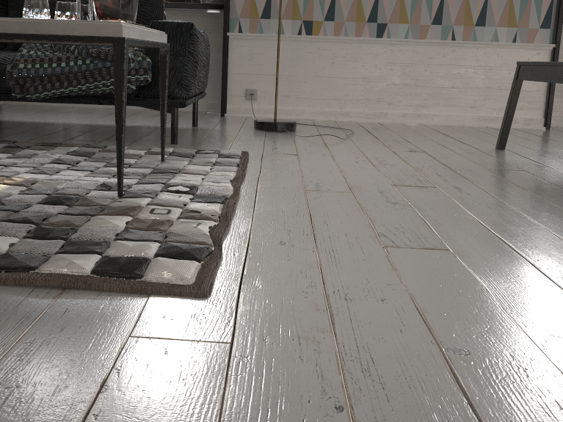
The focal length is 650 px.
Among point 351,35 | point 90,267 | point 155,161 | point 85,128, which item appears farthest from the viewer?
point 351,35

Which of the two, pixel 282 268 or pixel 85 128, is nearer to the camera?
pixel 282 268

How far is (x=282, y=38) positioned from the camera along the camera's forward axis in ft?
15.0

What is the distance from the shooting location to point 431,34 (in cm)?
458

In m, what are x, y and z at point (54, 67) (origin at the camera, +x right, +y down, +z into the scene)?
(-1.05, -0.67, 2.92)

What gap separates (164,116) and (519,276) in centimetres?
151

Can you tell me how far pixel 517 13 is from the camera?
4.55m

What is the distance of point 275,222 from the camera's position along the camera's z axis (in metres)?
1.72

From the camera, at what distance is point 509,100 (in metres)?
3.37

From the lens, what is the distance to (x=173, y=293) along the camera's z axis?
116 centimetres

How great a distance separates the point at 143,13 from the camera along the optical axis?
3.49 metres

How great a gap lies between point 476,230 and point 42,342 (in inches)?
47.1

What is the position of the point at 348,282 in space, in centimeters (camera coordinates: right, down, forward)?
(13, 14, 128)

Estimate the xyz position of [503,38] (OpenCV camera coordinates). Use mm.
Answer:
(1553, -1212, 4587)

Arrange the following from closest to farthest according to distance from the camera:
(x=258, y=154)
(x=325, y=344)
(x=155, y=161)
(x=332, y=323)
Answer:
(x=325, y=344) < (x=332, y=323) < (x=155, y=161) < (x=258, y=154)

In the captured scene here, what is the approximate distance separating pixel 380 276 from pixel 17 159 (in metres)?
1.63

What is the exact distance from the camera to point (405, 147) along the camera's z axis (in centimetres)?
335

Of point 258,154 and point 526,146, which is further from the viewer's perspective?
point 526,146

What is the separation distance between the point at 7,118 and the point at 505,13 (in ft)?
11.2

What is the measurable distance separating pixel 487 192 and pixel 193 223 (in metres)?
1.18

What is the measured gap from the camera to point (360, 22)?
14.9 ft

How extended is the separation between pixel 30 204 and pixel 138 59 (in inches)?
57.9

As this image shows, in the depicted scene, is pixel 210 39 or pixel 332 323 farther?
pixel 210 39
